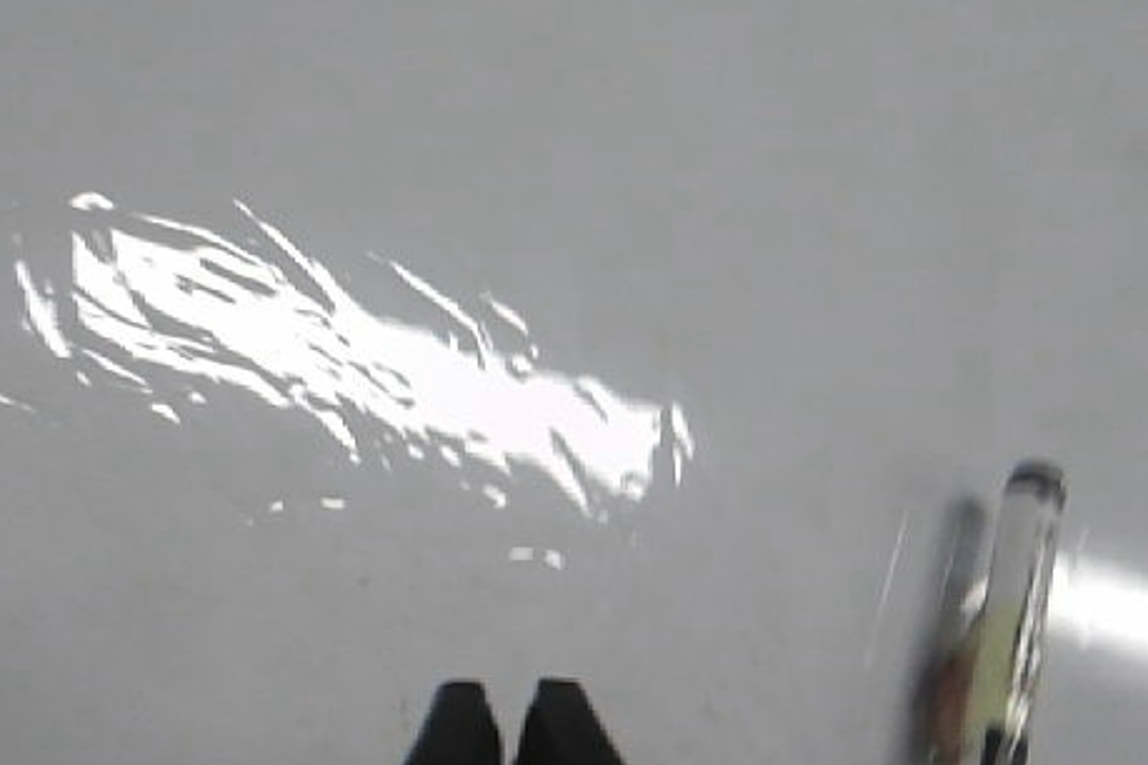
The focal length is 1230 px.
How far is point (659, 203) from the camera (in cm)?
33.1
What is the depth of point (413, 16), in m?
0.309
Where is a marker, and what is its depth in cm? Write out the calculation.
Location: (1009, 621)
Edge pixels: (963, 712), (1030, 722)
Apparent size = sqrt((1030 - 963)^2 + (722 - 712)^2) = 68 px
True size ≈ 1.7 cm
Depth = focal length * true size / apparent size = 1230 * 1.7 / 68 = 30.8 cm
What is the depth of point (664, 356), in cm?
32.1
